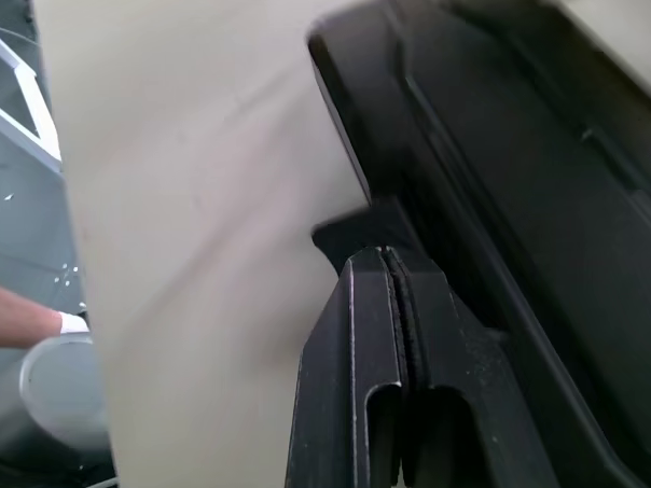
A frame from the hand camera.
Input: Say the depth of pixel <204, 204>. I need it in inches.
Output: Estimated at 6.2 inches.
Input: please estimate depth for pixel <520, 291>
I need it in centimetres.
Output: Somewhere near 8.7 centimetres.
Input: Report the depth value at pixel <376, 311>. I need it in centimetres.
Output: 6.6 centimetres or so.
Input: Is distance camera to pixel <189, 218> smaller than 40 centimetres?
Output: Yes.
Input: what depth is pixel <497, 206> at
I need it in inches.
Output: 3.9 inches, roughly.
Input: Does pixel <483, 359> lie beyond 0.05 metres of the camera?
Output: Yes.
